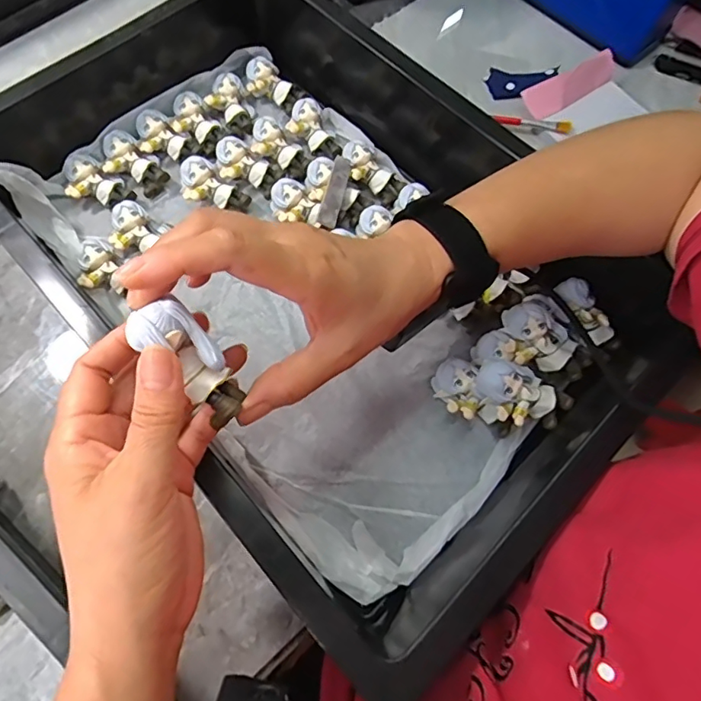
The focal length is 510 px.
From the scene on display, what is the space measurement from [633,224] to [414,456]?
196 mm

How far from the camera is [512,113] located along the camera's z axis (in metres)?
0.447

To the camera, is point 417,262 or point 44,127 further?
point 44,127

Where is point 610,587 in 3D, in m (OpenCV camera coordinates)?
(0.115, 0.105, 0.248)

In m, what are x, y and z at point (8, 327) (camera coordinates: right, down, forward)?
(-0.259, -0.018, 0.368)

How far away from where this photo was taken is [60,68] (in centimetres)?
34.4

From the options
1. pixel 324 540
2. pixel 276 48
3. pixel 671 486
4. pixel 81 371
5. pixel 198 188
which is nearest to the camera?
pixel 81 371

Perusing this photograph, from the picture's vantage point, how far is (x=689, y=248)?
0.273 meters

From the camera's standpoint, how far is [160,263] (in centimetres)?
18.3

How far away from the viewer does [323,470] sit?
0.352m

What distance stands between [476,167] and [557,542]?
28.4 cm

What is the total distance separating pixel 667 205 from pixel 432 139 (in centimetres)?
19.3

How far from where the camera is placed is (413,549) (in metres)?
0.323

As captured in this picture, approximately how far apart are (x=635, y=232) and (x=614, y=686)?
222 mm

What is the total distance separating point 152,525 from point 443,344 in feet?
0.855

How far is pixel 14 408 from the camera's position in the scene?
0.351 meters

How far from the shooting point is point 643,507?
0.258 m

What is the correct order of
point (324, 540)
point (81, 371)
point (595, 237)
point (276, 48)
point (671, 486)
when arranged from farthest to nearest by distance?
point (276, 48) → point (324, 540) → point (595, 237) → point (671, 486) → point (81, 371)

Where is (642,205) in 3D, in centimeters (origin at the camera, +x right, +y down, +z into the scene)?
(15.9, -8.0, 28.9)

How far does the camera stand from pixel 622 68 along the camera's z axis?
0.446 m

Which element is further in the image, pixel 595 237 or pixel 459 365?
pixel 459 365

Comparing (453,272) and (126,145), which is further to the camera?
(126,145)

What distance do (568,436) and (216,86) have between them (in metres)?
0.392
